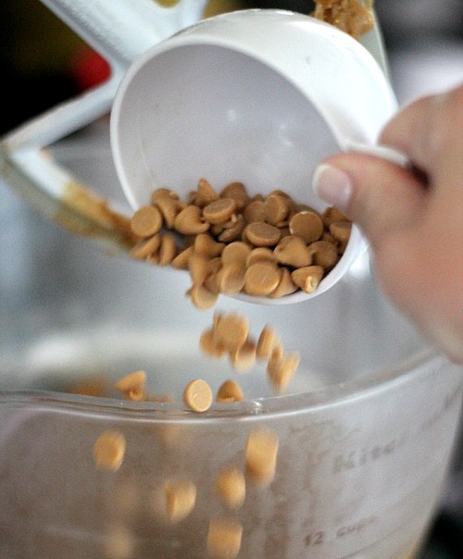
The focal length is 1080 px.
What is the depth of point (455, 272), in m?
0.229
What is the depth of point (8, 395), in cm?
26.8
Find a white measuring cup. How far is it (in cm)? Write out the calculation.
Location: (247, 110)
Endpoints: (111, 124), (394, 99)
Apparent span = sqrt((394 - 111)^2 + (124 - 99)^2) = 284 px
True span: about 8.6 cm
Distance from the camera = focal length * true span / apparent span = 1080 * 8.6 / 284 = 32.7 cm
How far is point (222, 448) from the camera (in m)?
0.278
